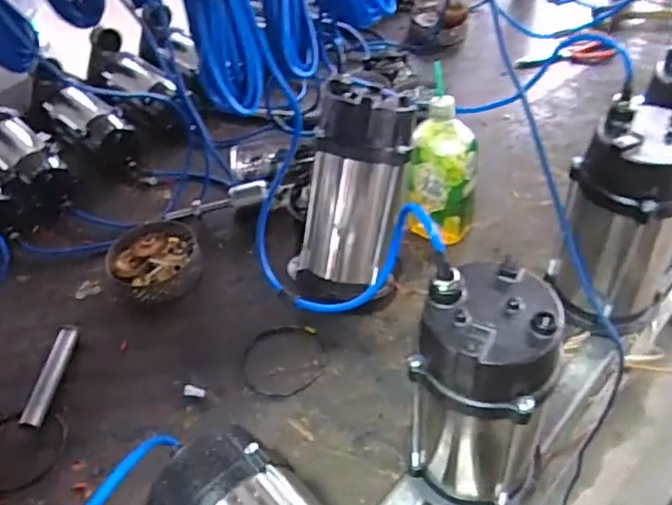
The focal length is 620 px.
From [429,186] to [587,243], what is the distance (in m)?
0.223

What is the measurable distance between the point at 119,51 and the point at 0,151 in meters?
0.294

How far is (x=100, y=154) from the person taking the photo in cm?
105.2

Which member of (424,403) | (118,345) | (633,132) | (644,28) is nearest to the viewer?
(424,403)

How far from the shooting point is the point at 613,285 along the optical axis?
721mm

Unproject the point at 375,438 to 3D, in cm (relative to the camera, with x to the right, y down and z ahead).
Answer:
(4.5, 21.2, 70.3)

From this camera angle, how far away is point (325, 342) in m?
0.803

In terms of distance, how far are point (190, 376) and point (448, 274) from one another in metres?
0.427

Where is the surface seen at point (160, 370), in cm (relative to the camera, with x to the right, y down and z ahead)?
(-23.1, 15.5, 81.0)

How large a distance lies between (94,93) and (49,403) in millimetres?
616

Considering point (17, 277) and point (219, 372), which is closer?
point (219, 372)

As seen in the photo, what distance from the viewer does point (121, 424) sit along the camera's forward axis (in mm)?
757

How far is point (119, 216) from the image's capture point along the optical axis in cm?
104.8

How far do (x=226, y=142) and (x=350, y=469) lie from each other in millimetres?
652

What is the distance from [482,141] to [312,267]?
0.447 m

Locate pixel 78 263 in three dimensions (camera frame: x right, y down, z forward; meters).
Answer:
(-0.392, 0.017, 0.939)

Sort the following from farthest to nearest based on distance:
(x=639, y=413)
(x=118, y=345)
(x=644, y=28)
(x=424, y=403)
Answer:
(x=639, y=413) → (x=644, y=28) → (x=118, y=345) → (x=424, y=403)

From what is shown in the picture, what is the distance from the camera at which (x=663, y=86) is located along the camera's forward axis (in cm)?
70.0

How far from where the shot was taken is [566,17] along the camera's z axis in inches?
55.34

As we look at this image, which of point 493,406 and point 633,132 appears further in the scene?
point 633,132

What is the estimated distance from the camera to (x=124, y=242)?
906mm

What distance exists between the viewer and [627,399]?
4.928ft

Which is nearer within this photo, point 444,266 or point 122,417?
point 444,266
